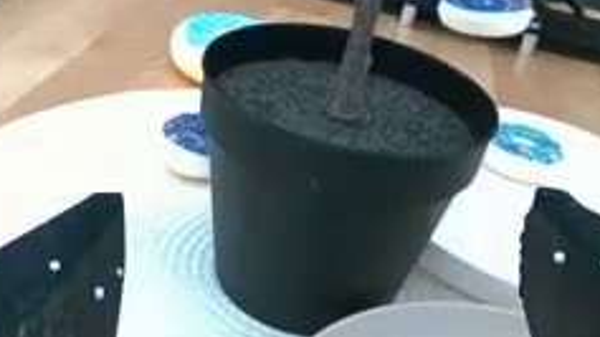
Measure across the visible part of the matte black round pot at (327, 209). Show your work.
Actual span ≈ 10.2 cm
Edges: (211, 178), (472, 178)
Apparent span = 472 - 211 = 261 px
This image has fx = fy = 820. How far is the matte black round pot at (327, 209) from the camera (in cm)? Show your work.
Depth = focal length * actual span / apparent span = 820 * 10.2 / 261 = 32.0 cm
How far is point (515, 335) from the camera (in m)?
0.34
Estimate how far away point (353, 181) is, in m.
0.29
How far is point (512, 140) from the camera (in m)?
0.49
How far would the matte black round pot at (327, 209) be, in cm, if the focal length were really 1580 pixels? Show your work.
Depth = focal length * actual span / apparent span = 1580 * 10.2 / 261 = 61.7 cm
